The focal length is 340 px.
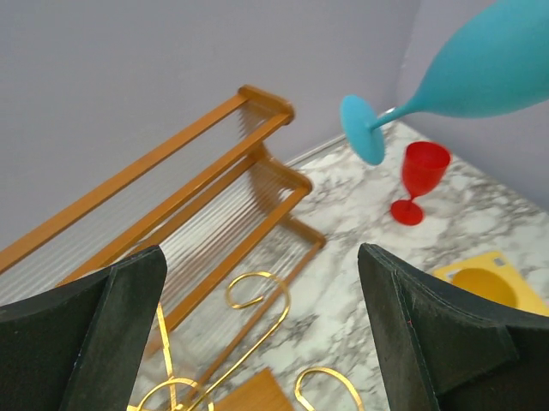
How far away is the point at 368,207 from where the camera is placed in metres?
0.759

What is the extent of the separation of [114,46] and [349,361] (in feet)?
1.990

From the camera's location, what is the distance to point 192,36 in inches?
21.14

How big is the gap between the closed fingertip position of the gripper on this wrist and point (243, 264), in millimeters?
539

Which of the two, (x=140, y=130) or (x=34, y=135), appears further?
(x=140, y=130)

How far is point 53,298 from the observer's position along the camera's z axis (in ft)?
0.279

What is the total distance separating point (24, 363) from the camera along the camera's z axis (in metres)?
0.066

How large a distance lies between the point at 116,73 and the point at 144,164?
0.175 metres

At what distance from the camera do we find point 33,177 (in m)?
0.529

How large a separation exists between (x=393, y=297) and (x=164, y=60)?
549 mm

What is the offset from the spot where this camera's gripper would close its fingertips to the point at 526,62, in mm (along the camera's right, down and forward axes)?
(166, -113, 64)

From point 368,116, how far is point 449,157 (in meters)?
0.366

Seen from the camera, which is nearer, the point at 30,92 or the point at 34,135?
the point at 30,92

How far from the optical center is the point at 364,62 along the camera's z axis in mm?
809

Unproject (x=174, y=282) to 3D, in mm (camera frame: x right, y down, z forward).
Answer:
(-197, 139, 640)

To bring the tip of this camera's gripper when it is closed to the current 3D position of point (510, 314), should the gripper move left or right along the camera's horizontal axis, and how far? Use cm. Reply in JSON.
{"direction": "right", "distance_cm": 5.7}

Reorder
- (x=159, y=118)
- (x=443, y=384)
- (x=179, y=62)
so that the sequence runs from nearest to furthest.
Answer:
(x=443, y=384), (x=179, y=62), (x=159, y=118)

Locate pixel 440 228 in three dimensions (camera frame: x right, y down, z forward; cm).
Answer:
(34.8, 3.9, 71.5)

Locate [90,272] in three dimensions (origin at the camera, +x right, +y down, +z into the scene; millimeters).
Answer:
(-189, 63, 336)

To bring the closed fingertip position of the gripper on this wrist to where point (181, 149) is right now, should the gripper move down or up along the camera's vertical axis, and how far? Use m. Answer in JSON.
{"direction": "up", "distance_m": 0.105}

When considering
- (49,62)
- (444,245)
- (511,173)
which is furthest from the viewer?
(511,173)

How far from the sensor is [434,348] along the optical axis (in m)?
0.080

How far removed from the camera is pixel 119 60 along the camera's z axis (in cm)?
49.7

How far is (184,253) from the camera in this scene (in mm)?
684

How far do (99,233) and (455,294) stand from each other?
40.5cm

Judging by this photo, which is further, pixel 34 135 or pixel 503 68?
pixel 34 135

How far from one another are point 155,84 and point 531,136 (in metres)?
0.777
